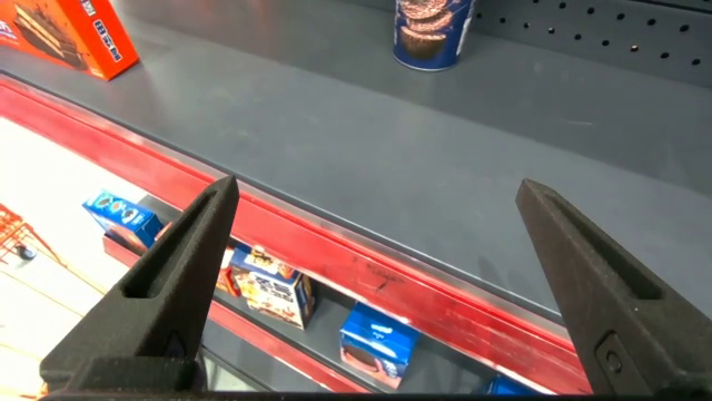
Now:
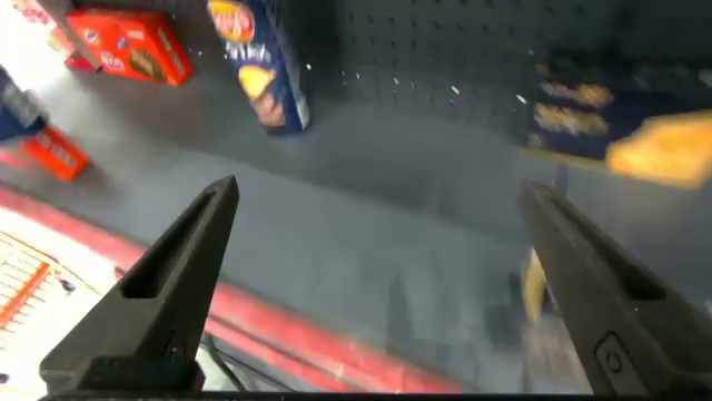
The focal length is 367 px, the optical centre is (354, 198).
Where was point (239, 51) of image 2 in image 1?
out of view
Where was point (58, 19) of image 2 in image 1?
out of view
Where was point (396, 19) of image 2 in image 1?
out of view
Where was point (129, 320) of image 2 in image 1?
on the gripper
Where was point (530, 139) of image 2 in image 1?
out of view
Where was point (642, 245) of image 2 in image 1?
out of view
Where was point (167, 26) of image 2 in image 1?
out of view
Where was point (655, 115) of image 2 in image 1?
out of view
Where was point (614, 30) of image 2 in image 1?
out of view
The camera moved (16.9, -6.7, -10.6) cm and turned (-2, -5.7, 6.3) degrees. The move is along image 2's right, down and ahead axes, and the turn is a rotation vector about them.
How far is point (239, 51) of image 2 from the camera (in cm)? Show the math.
Same point in image 1: out of view, so can't triangulate
Depth ≈ 37.1 cm
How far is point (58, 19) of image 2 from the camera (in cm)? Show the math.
Same point in image 1: out of view, so can't triangulate
Depth ≈ 56.6 cm
